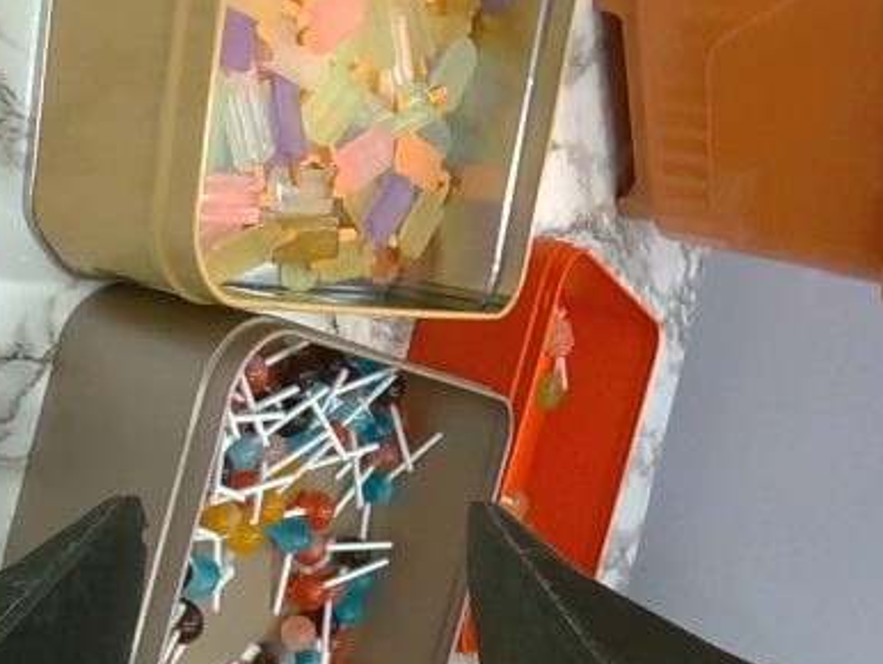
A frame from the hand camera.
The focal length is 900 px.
Prompt: How much farther forward along the gripper's axis is the orange tray @ x=573, y=452 than the fingertips? Use a full sentence.
Response: Depth-wise, along the approach, the orange tray @ x=573, y=452 lies in front of the fingers by 24.4 cm.

Prompt: quick check: the orange tray @ x=573, y=452 left or right of the tool tip
Use a full sentence.
Response: For alignment with the orange tray @ x=573, y=452, the direction of travel is right.

